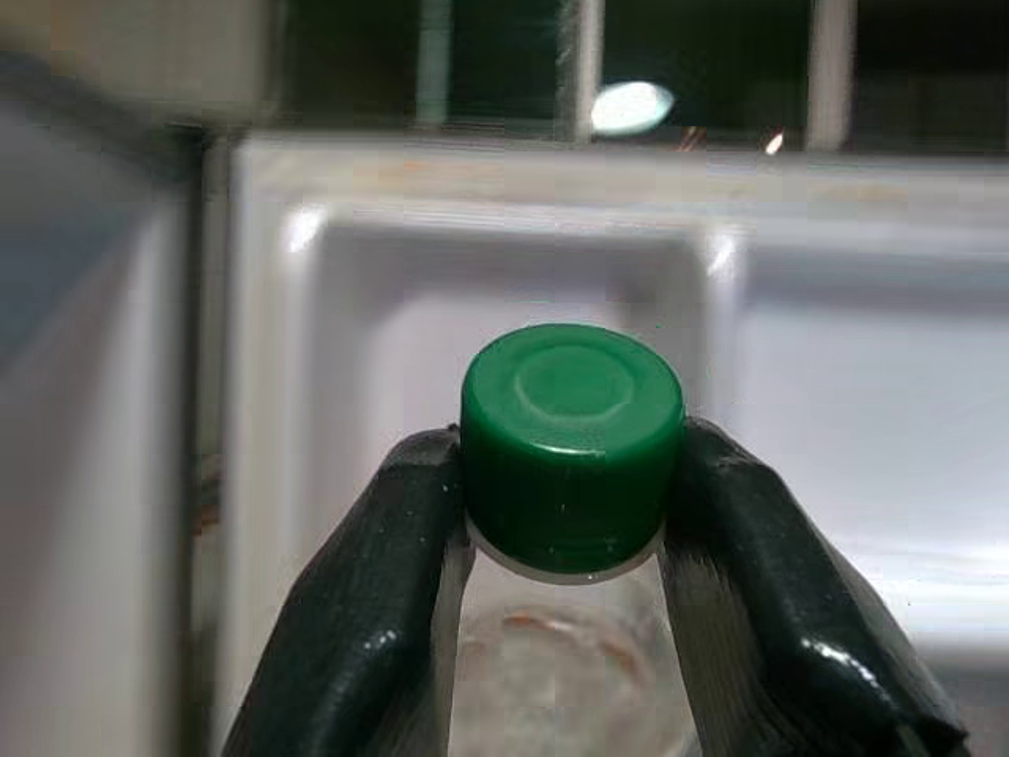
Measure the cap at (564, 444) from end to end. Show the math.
True size ≈ 3.5 cm
Edge pixels: (536, 570), (591, 326)
Size in pixels = √((591 − 536)² + (570 − 326)²) = 250 px
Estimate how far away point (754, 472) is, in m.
0.076
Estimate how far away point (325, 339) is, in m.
0.256
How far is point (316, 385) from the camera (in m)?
0.256
